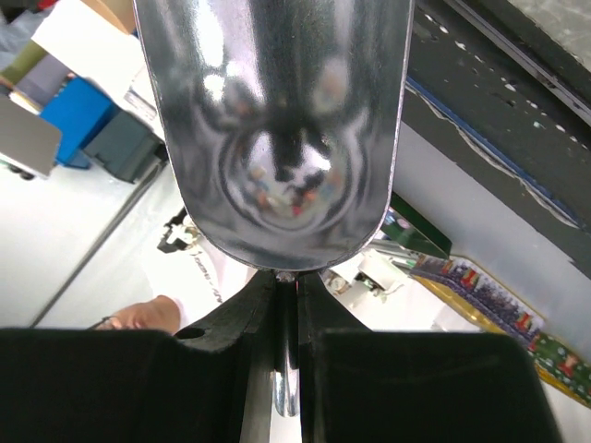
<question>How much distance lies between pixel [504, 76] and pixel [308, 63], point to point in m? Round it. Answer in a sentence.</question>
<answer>The actual distance between pixel [504, 76] and pixel [308, 63] is close to 0.16 metres.</answer>
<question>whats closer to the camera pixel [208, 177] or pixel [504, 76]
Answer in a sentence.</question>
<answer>The nearer to the camera, of pixel [208, 177] and pixel [504, 76], is pixel [208, 177].</answer>
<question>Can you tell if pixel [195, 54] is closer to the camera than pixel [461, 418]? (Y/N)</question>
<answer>N</answer>
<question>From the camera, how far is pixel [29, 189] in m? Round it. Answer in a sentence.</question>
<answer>From the lens, pixel [29, 189] is about 2.24 metres away.</answer>
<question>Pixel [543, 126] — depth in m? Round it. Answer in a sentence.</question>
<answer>From where the picture was taken, pixel [543, 126] is about 0.22 metres away.</answer>
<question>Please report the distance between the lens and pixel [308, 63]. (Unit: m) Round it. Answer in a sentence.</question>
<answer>Pixel [308, 63] has a depth from the camera of 0.10 metres.</answer>
